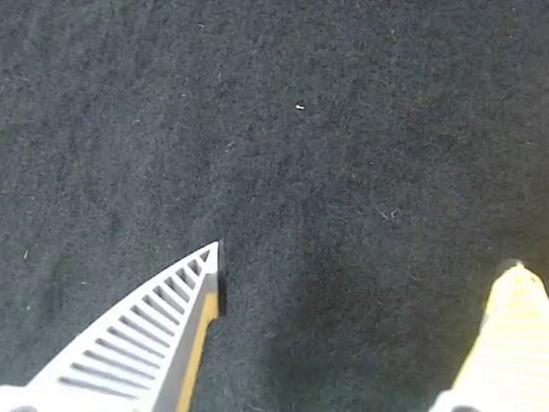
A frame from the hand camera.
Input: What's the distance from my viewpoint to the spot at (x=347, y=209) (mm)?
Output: about 157 millimeters
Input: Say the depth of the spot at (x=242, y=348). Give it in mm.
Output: about 148 millimeters
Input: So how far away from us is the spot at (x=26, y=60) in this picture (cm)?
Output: about 17.8 centimeters
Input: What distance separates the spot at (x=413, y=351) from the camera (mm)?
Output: about 145 millimeters
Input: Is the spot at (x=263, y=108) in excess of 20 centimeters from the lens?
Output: no
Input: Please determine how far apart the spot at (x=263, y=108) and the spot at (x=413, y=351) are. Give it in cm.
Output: about 9.4 centimeters
